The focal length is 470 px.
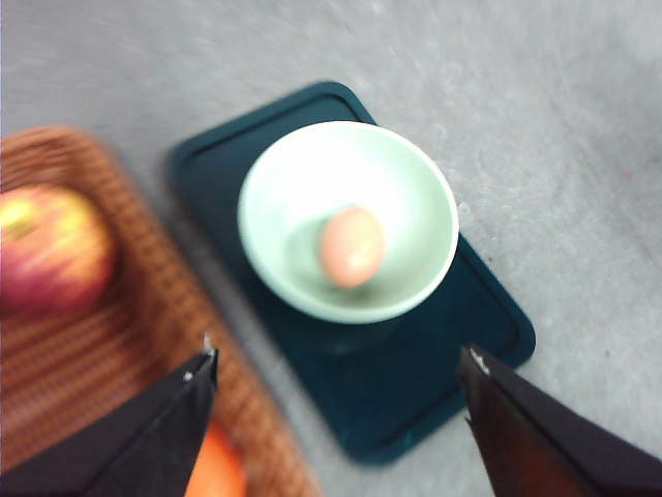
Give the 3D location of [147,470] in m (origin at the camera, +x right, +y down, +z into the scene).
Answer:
(-0.036, 0.041, 0.087)

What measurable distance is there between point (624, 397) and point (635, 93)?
0.948ft

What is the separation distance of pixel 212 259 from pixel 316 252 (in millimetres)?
72

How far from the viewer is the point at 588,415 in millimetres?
327

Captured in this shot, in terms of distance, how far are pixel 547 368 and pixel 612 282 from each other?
9.5 cm

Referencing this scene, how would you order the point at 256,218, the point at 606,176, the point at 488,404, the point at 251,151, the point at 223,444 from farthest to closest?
the point at 606,176
the point at 251,151
the point at 256,218
the point at 223,444
the point at 488,404

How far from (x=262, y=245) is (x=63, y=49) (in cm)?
25.1

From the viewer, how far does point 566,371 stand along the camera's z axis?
0.337m

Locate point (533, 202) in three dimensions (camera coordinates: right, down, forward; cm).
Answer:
(15.5, -3.7, 38.8)

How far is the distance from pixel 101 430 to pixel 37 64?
0.387 metres

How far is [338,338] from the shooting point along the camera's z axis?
32.0cm

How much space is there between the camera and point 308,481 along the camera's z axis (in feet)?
0.767

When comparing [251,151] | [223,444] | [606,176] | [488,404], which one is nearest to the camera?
[488,404]

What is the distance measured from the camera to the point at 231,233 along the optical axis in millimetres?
335

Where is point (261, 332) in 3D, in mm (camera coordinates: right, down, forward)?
(-56, 57, 313)

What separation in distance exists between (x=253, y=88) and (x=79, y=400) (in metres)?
0.261

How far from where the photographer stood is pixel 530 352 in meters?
0.335

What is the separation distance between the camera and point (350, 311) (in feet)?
0.882

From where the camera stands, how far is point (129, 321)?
29.6 centimetres

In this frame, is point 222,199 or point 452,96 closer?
point 222,199

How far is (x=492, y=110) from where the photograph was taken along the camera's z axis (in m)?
0.418

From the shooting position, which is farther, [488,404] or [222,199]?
[222,199]

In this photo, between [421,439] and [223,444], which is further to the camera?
[421,439]
